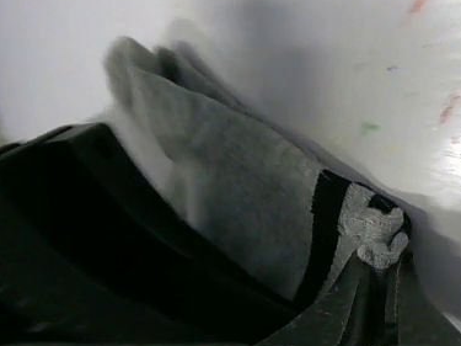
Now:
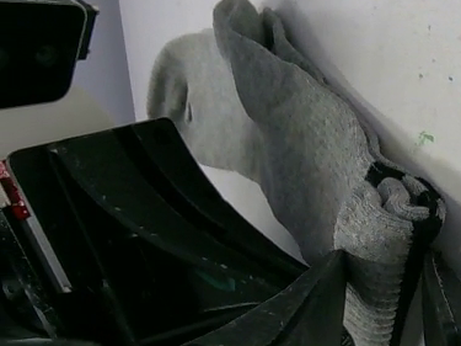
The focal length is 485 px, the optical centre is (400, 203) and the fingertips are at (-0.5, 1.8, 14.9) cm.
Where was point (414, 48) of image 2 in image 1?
[348, 38]
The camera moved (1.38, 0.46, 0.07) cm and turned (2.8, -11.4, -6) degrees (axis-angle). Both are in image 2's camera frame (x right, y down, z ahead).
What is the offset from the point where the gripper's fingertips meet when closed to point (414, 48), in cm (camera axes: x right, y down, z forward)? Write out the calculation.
Match in image 1: (348, 38)
Lens distortion: small
Without the rotation = (348, 38) rotated by (-2.8, 11.4, 6) degrees = (461, 64)
Shift in x = 461 − 414 = 47 px
Pixels from centre = 461 − 400 = 61 px
Depth = (focal length × move right − pixels from centre × move ahead) / shift = (485 × 1.38 − 61 × 0.07) / 47 = (669.3 − 4.27) / 47 = 665.03 / 47 = 14.1 cm
Right of the camera = (x − centre x) × depth / focal length = (414 − 400) × 14.1 / 485 = 0.4 cm
Down from the camera = (y − centre y) × depth / focal length = (48 − 203) × 14.1 / 485 = -4.5 cm
From the fingertips = (right, down, depth) − fingertips = (0.4, -4.5, 14.1) − (-0.5, 1.8, 14.9) = (0.9, -6.3, -0.8) cm
Is that point where the fingertips would close? no
